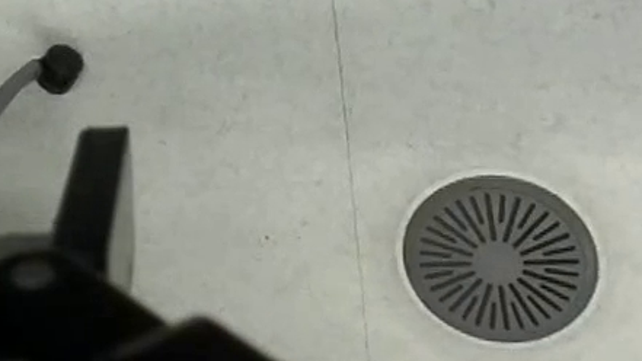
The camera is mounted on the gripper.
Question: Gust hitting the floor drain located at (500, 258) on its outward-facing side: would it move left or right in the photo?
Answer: left

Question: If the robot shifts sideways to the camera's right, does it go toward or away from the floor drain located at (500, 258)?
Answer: toward

